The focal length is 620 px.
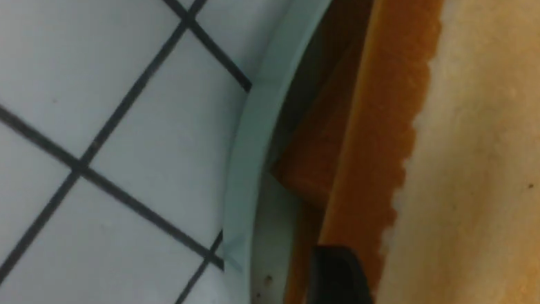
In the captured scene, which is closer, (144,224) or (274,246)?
(144,224)

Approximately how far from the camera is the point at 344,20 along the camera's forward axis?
6.55 inches

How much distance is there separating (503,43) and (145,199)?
0.285 feet

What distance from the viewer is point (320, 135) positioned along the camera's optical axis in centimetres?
16.1

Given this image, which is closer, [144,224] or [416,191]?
[416,191]

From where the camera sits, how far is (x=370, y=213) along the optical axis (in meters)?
0.130

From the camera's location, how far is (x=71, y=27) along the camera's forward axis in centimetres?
12.4

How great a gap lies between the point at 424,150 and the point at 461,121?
0.039 feet

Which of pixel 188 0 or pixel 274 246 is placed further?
pixel 274 246

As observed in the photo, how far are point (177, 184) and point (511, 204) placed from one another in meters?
0.080

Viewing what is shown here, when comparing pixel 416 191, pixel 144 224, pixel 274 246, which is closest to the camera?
pixel 416 191

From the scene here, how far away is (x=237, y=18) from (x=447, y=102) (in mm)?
55

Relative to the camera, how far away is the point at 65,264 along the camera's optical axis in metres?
0.137

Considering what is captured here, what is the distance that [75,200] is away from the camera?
0.442 ft

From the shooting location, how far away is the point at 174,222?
156 mm

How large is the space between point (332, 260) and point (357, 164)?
0.100 ft

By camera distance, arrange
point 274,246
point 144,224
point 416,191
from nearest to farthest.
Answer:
point 416,191, point 144,224, point 274,246

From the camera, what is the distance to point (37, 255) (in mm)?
132

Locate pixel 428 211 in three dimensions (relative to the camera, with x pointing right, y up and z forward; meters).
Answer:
(0.033, -0.012, 0.134)

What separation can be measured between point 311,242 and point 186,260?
3.4 cm

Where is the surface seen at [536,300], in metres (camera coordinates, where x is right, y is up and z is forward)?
(0.070, -0.039, 0.172)

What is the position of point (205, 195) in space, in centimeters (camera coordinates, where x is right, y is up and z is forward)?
(-1.7, -1.1, 16.1)

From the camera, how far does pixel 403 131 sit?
12.7 centimetres
